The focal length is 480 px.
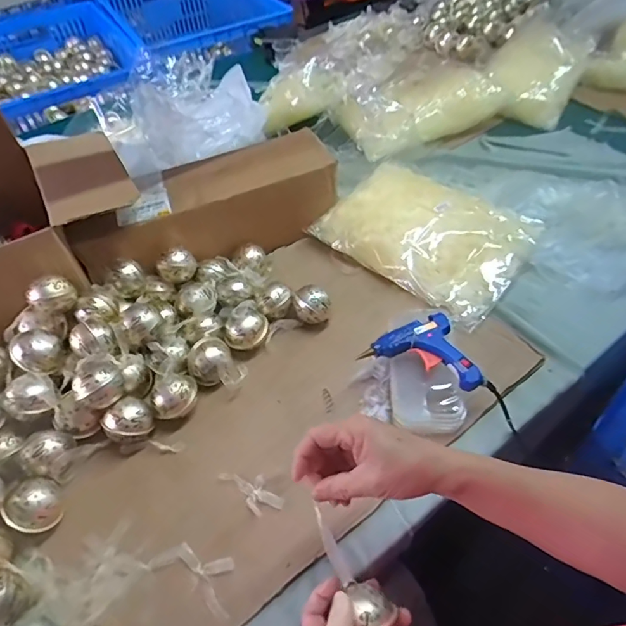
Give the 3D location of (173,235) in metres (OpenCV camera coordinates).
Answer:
(-0.205, -0.114, 0.707)

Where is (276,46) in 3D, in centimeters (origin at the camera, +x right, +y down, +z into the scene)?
(-9.5, -69.8, 126.2)

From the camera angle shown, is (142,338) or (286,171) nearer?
(142,338)

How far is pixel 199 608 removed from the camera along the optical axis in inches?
18.54

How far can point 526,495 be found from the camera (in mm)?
393

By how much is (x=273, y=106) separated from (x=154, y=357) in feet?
2.080

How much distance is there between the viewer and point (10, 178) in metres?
0.747

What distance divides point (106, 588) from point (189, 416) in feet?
0.655

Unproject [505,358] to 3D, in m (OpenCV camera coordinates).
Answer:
(0.259, 0.062, 0.649)

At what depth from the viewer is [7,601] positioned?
45.2 cm

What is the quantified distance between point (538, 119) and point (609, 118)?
0.175m

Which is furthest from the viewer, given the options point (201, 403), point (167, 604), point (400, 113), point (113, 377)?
point (400, 113)

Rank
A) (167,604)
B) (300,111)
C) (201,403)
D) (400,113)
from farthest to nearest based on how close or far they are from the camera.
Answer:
(300,111) → (400,113) → (201,403) → (167,604)

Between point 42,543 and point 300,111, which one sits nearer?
point 42,543

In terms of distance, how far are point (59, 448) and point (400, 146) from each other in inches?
29.79

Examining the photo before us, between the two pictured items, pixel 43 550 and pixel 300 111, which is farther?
pixel 300 111

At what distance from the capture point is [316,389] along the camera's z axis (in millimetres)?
626

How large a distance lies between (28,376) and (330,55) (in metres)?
0.898

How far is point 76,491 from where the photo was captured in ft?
1.798

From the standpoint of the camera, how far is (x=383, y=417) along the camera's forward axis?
0.594 metres

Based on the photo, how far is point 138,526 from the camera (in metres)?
0.509

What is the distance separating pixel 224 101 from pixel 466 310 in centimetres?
56.5

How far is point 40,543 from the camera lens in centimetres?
51.2
